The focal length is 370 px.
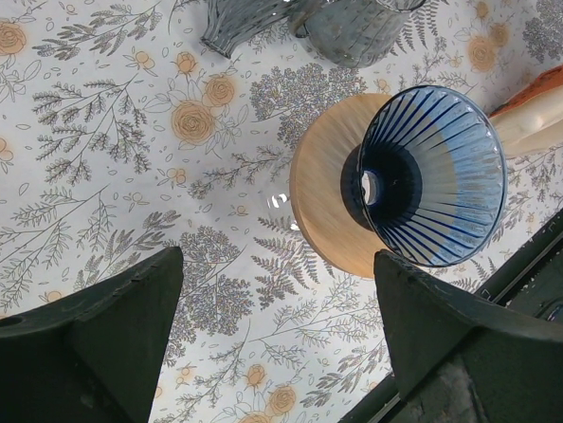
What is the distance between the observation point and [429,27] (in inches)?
16.95

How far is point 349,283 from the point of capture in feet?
1.284

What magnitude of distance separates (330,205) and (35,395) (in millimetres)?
182

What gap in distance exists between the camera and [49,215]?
305mm

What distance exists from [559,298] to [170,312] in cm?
54.7

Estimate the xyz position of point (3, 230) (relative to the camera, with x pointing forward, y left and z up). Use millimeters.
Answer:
(294, 224, -16)

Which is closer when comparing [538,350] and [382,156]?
[538,350]

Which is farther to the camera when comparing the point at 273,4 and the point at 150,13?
the point at 150,13

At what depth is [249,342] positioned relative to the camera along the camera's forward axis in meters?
0.356

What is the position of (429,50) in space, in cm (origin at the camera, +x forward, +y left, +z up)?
(43.0, -17.4, 18.9)

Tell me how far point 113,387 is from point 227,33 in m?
0.307

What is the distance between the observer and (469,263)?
44.3 centimetres

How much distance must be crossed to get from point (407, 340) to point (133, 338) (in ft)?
0.259

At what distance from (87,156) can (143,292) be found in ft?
0.829

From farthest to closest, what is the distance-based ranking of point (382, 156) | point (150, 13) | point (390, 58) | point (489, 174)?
1. point (390, 58)
2. point (150, 13)
3. point (382, 156)
4. point (489, 174)

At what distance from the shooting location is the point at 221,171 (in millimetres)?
351

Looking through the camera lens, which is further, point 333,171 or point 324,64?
point 324,64

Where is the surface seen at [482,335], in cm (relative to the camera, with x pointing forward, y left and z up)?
(7.0, -3.9, -2.4)

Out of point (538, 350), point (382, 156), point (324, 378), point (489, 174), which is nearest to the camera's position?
point (538, 350)

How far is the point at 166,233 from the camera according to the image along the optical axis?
0.334m

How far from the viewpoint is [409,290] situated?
108mm

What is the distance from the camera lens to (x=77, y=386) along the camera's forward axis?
2.90 inches

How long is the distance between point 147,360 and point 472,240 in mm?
176
